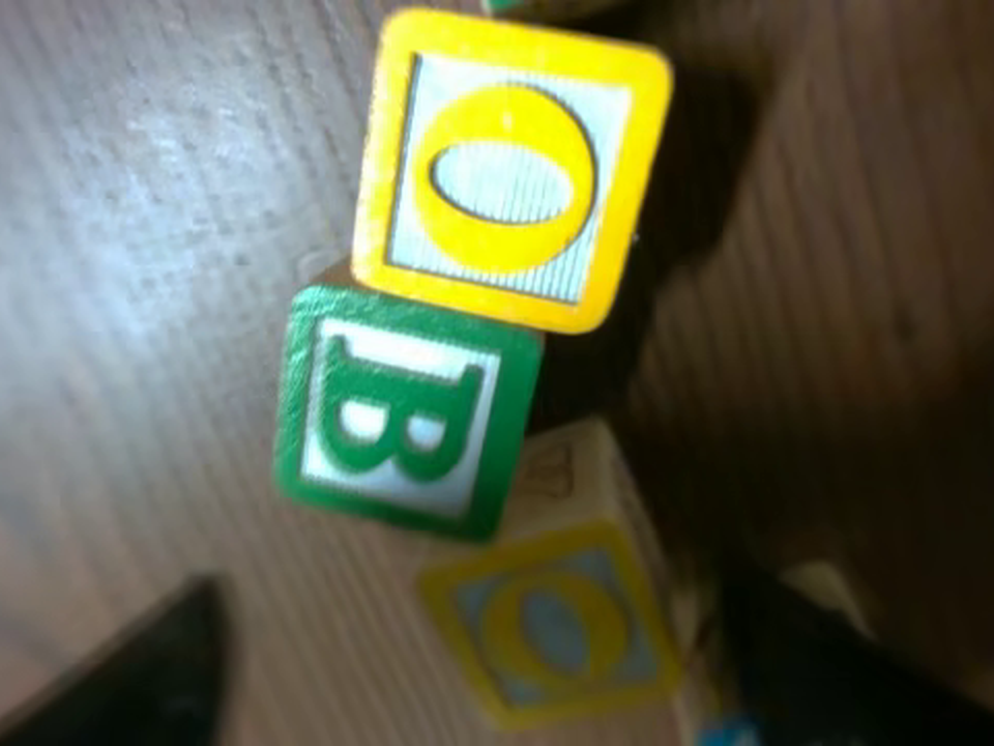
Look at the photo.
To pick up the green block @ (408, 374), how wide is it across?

3.0 centimeters

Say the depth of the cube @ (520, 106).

6.6 centimeters

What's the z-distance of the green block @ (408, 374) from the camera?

7.9 centimeters

